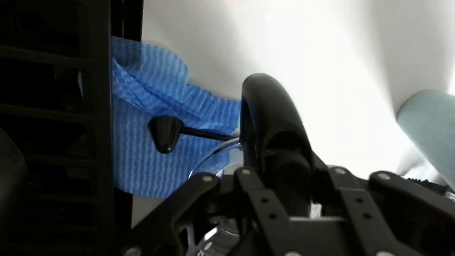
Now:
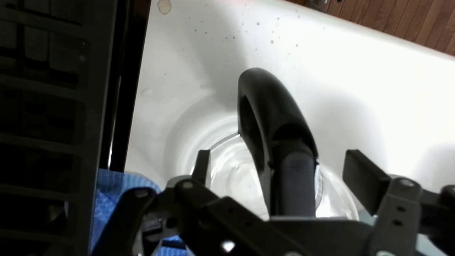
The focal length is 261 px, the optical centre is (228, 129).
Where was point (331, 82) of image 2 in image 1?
out of view
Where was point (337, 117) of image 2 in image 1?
out of view
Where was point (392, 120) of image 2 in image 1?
out of view
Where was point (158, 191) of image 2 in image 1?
[183, 66]
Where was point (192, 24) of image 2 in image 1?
out of view
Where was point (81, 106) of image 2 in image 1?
out of view
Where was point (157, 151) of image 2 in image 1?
[180, 13]
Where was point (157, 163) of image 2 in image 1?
[181, 30]
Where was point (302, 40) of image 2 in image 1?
out of view
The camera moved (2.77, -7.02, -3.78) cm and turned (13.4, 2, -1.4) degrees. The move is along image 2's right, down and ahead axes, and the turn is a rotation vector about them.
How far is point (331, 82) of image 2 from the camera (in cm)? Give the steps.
Same point in image 1: out of view, so can't triangulate
Estimated depth: about 27.4 cm
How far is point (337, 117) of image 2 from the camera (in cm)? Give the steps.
Same point in image 1: out of view, so can't triangulate
Estimated depth: about 28.8 cm
